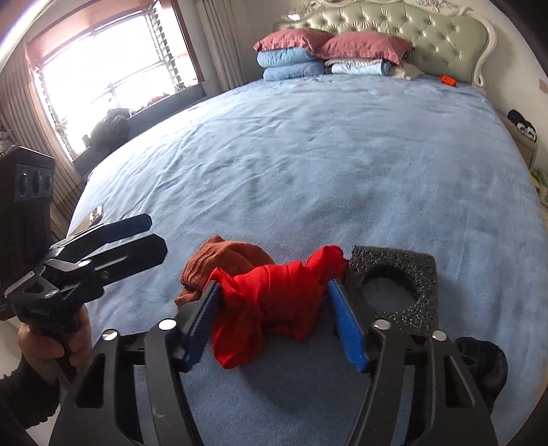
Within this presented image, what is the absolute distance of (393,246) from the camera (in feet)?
0.516

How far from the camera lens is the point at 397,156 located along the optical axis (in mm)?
246

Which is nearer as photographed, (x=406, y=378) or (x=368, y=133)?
(x=406, y=378)

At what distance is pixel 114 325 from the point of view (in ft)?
0.516

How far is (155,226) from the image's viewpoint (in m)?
0.265

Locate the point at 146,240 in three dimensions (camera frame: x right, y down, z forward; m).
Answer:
(-0.070, 0.005, 0.102)

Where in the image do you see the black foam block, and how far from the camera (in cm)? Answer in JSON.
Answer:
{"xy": [393, 285], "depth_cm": 13.1}

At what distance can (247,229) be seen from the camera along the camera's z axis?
211 millimetres

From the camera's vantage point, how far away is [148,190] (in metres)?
0.374

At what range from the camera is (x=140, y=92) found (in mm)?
1792

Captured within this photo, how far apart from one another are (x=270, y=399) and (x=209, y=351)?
5.6 centimetres

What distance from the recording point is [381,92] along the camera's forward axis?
1.786ft

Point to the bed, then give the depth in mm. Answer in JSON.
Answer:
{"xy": [325, 164], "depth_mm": 269}

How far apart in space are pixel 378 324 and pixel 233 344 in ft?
0.259

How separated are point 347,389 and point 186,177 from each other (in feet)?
1.261

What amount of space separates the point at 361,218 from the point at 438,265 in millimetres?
86

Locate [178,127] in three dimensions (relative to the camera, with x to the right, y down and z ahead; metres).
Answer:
(-0.436, -0.479, 0.821)

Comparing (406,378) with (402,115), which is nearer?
(406,378)

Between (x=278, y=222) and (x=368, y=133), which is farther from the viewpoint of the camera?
(x=368, y=133)
